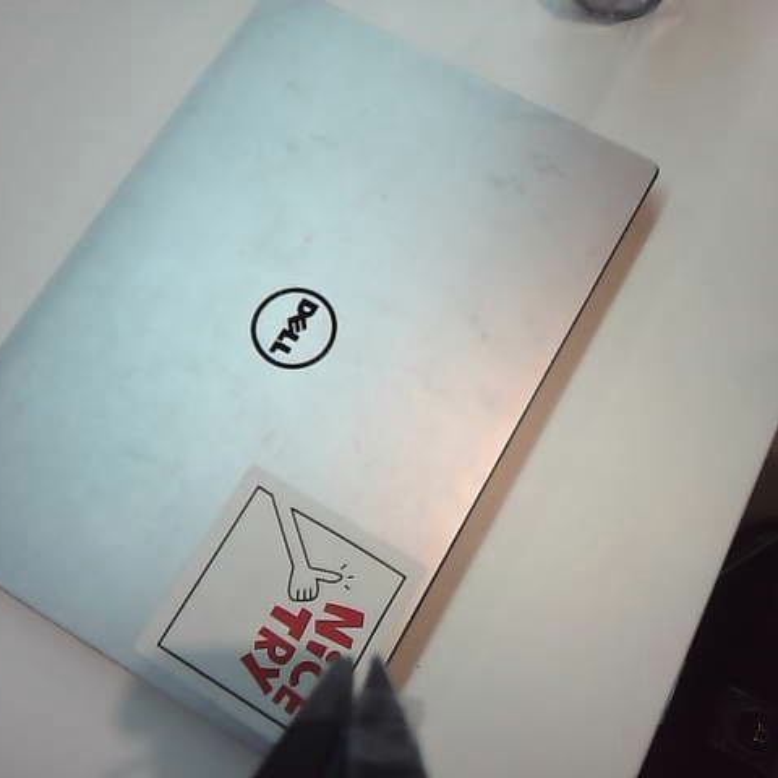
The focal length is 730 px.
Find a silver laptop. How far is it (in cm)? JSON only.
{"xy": [224, 453], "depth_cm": 33.0}
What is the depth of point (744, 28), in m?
0.408
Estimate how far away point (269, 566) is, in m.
0.318
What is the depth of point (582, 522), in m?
0.341
